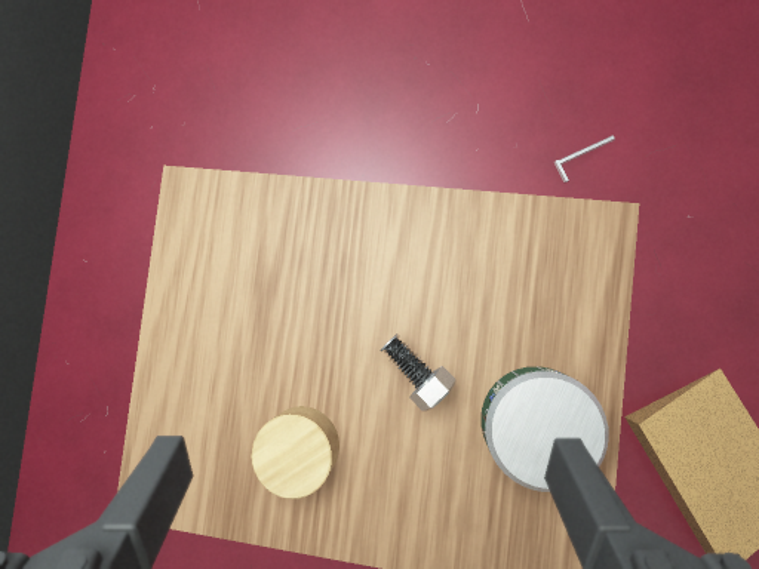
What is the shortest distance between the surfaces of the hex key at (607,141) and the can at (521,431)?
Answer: 14.8cm
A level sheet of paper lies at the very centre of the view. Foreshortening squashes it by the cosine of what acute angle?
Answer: 7 deg
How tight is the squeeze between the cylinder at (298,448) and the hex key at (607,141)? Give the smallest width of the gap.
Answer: 27.0cm
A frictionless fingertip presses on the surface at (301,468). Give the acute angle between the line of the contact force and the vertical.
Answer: 0 deg
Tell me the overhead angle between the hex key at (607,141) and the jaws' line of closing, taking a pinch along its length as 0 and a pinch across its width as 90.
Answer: 24 deg
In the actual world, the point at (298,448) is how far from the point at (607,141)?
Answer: 34.0cm
